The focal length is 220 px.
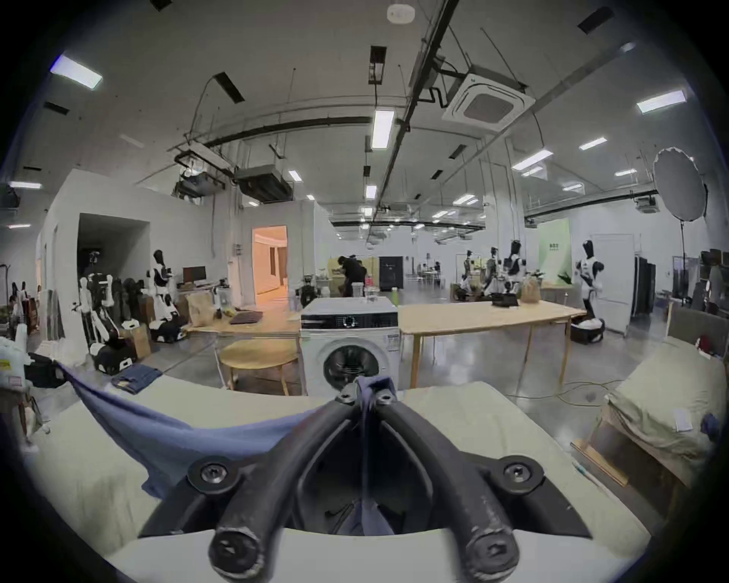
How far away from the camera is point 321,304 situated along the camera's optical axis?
1.51 metres

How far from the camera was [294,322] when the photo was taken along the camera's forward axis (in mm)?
1450

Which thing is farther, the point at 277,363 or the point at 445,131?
the point at 445,131

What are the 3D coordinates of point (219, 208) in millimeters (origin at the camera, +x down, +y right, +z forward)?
(-2374, -4114, 4926)

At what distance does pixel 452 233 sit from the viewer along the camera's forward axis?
7481mm

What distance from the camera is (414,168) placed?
7.57 m

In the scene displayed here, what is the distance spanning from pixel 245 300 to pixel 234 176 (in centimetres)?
353.8

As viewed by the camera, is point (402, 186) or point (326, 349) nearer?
point (326, 349)

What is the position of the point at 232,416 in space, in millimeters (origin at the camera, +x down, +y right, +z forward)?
(481, -510, 639)

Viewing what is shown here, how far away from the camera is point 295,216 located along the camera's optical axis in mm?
5817

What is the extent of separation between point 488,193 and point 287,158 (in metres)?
6.70

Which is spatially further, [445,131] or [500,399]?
[445,131]

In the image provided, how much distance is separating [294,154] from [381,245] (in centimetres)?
457.7

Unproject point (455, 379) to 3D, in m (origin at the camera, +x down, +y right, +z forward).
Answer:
(0.902, 0.941, 1.985)

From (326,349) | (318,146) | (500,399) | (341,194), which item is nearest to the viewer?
(500,399)

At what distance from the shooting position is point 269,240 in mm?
6070

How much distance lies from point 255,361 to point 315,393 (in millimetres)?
556

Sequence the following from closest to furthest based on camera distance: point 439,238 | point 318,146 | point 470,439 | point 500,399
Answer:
point 470,439 → point 500,399 → point 318,146 → point 439,238

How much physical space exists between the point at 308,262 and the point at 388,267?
302.9 cm

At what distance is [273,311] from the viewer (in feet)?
5.82

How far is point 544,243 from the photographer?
140.71 inches

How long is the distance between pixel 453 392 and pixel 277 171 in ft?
18.66

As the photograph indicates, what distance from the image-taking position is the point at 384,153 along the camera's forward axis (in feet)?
21.44
